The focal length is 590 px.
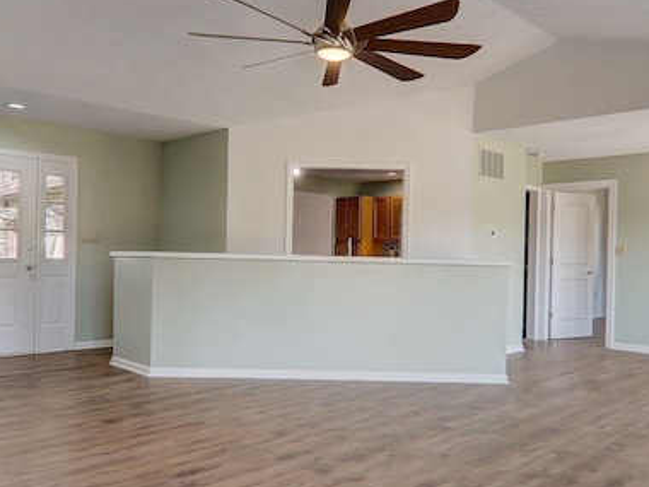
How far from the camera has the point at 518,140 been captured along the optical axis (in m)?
6.45

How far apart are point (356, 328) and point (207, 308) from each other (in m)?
1.29

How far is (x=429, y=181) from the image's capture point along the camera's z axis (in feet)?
20.1

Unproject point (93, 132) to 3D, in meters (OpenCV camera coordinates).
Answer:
(-2.53, -1.21, 6.58)

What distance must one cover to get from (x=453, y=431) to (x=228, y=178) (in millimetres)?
3534

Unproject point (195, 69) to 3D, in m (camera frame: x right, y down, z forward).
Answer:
(-1.02, -1.38, 4.74)

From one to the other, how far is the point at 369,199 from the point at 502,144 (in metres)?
2.53

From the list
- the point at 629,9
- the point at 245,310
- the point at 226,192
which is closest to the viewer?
the point at 629,9

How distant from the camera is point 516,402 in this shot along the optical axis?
4.44 meters

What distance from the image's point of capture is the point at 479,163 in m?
6.22

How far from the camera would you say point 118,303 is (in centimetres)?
558

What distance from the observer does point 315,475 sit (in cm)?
295

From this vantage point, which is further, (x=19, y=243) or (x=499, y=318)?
(x=19, y=243)

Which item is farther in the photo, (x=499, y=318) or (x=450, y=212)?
(x=450, y=212)

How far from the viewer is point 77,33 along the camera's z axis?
13.2 feet

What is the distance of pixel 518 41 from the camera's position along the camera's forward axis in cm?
508

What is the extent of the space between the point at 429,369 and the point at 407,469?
2095 mm

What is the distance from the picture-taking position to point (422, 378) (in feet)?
16.7

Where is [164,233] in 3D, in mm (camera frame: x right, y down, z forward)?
(-1871, -119, 7032)

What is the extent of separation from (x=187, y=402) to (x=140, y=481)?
4.65 ft

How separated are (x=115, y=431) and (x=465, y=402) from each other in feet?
8.04

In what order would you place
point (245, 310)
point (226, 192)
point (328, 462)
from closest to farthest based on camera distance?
point (328, 462) → point (245, 310) → point (226, 192)
